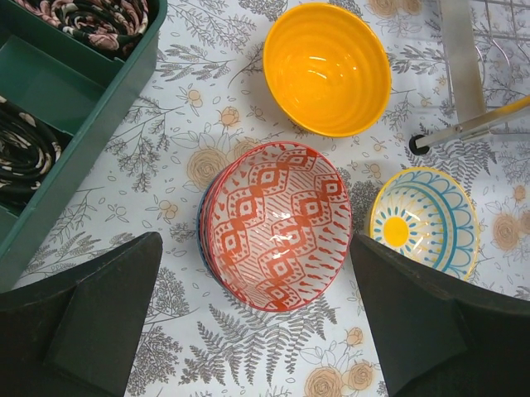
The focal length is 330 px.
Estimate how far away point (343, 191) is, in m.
0.247
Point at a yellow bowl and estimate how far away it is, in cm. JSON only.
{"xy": [326, 68], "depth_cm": 32.5}
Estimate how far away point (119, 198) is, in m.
0.279
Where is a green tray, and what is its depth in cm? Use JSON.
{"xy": [79, 91], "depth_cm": 27.6}
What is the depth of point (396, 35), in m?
0.375
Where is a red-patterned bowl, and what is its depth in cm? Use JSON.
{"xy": [278, 218], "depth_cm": 27.2}
